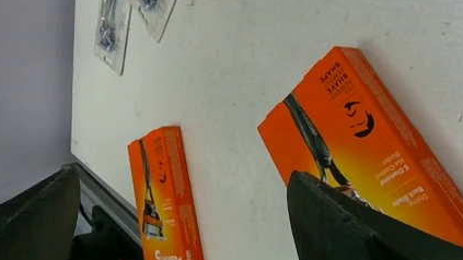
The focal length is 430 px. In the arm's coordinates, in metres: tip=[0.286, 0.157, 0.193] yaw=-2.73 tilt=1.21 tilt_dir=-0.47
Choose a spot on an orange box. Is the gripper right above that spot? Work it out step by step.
Orange box: at (172, 250)
Spot straight below the gripper: (460, 140)
Error right in the image ≈ -0.288 m
Error up in the image ≈ -0.156 m
Image right, in the arm's axes = (cos(yaw), sin(yaw)) = (cos(-2.73), sin(-2.73)) = (-0.916, -0.400)
Image up, in the arm's axes = (-sin(yaw), cos(yaw)) = (0.400, -0.916)
Move = error right × image right + error up × image up = -0.288 × (-0.916, -0.400) + (-0.156) × (0.400, -0.916) = (0.201, 0.258) m
Target = tip + move = (0.286, 0.157) + (0.201, 0.258) = (0.487, 0.415) m
Length of the move = √(0.201² + 0.258²) = 0.327 m
Lined up (within 0.02 m)? 0.327 ≥ 0.02, so no
